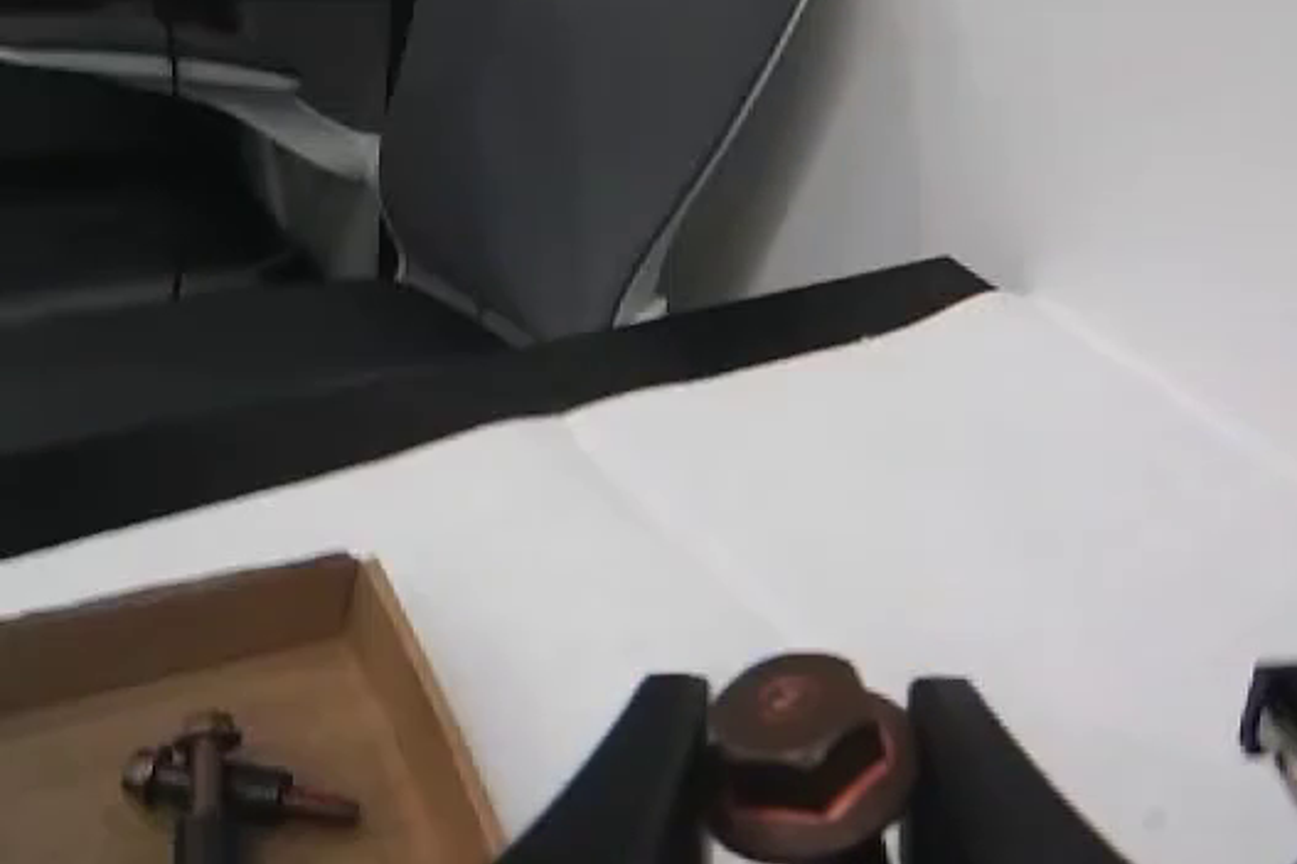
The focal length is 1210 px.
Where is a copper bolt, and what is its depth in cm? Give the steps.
Pixel: (788, 759)
Edge pixels: (810, 653), (810, 860)
Apparent span = 860 - 653 = 207 px
Real span ≈ 1.8 cm
Depth = focal length · real span / apparent span = 1210 · 1.8 / 207 = 10.5 cm
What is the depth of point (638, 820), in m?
0.087
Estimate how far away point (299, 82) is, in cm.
121.3
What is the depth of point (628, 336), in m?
0.724
